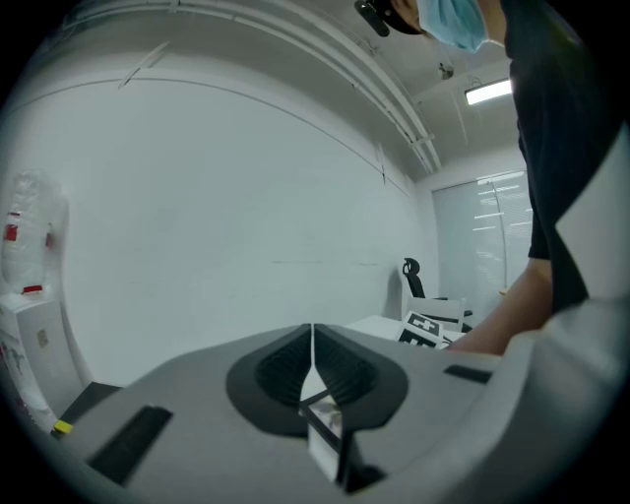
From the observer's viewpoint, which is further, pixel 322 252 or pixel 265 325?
pixel 322 252

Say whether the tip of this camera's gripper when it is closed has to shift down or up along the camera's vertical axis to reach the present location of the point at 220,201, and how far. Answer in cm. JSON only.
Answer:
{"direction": "up", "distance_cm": 29.5}

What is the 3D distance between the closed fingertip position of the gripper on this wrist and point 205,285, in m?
0.68

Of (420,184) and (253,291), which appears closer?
(253,291)

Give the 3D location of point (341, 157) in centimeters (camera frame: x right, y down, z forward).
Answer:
(23.1, -82.9, 117.7)

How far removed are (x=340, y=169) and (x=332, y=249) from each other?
0.70 metres

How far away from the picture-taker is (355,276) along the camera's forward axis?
45.03 inches

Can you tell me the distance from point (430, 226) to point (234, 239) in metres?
2.93

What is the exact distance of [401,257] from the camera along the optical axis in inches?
66.99

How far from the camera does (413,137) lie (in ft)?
4.94

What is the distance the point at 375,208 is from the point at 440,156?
7.213ft

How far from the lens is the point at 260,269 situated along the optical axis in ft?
2.36

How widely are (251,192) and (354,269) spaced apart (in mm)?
897

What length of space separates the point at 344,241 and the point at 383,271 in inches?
24.79

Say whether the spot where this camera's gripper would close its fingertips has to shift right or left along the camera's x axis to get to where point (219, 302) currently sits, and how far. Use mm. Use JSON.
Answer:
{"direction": "left", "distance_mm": 444}

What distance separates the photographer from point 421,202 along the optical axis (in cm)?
234.1

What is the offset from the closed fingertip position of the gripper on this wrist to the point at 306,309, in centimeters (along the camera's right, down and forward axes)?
(-5.8, 29.7, 74.4)

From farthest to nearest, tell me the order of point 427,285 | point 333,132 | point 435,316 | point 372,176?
point 427,285 > point 372,176 > point 333,132 > point 435,316

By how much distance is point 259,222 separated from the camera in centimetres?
73.3

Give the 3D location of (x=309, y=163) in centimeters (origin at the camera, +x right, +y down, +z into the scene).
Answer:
(-3.8, -62.0, 96.0)

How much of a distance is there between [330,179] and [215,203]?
31.98 inches

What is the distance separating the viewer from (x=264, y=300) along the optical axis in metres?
0.71

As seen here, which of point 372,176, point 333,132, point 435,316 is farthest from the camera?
point 372,176

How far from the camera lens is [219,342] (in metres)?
0.56

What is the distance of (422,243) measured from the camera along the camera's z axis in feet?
7.73

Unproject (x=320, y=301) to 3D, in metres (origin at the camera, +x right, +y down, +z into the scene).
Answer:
(0.035, 0.322, 0.918)

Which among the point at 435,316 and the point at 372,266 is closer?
the point at 435,316
